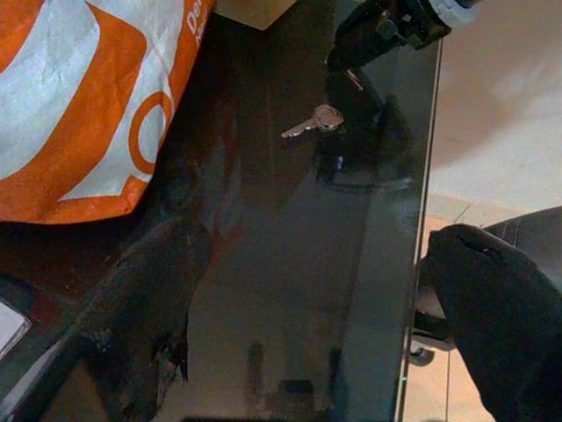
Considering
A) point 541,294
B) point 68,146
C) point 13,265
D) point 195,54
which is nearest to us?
point 541,294

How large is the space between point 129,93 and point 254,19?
0.663ft

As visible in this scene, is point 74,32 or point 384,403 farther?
point 384,403

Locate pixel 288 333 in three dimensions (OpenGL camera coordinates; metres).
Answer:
(0.003, -0.082, -0.240)

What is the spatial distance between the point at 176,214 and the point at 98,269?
6.8 centimetres

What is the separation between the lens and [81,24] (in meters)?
0.179

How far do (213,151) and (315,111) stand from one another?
3.83 inches

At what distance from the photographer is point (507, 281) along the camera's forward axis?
2.84 inches

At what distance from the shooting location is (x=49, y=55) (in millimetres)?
170

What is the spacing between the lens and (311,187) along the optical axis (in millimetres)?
290

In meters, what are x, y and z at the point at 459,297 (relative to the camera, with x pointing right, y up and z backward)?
(0.042, -0.020, -0.085)

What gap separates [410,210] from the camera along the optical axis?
285mm

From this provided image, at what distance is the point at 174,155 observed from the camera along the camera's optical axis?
0.299 metres

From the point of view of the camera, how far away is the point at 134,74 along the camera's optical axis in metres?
0.225

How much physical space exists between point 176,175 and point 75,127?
10.0 cm

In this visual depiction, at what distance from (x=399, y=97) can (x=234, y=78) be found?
0.515 ft

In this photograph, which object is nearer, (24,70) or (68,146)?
(24,70)

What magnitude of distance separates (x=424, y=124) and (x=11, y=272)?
354 millimetres

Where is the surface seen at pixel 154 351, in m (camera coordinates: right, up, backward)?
(-0.026, -0.028, -0.071)

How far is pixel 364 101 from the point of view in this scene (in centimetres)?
33.0

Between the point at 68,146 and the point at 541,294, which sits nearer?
the point at 541,294

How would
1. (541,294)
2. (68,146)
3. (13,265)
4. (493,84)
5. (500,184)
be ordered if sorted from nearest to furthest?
1. (541,294)
2. (68,146)
3. (13,265)
4. (493,84)
5. (500,184)

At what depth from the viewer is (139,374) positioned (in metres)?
0.066
